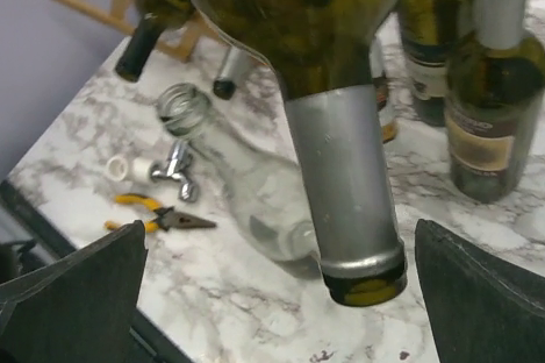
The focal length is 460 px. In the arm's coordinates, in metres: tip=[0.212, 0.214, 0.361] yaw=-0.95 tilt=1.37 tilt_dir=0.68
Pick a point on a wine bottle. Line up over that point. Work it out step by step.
Wine bottle: at (497, 65)
Where the gripper would land: (400, 351)
Gap right in the picture ≈ 0.107 m
Gap up in the picture ≈ 0.152 m
Picture right, in the arm's axes = (cos(yaw), sin(yaw)) = (cos(-0.95), sin(-0.95)) = (0.582, -0.813)
Picture up, in the arm's axes = (-sin(yaw), cos(yaw)) = (0.813, 0.582)
Move = gap right × picture right + gap up × picture up = 0.107 × (0.582, -0.813) + 0.152 × (0.813, 0.582) = (0.186, 0.001) m
New position = tip + move = (0.212, 0.214) + (0.186, 0.001) = (0.398, 0.215) m
Length of the move = √(0.186² + 0.001²) = 0.186 m
Already lined up (within 0.02 m)? 0.186 ≥ 0.02, so no
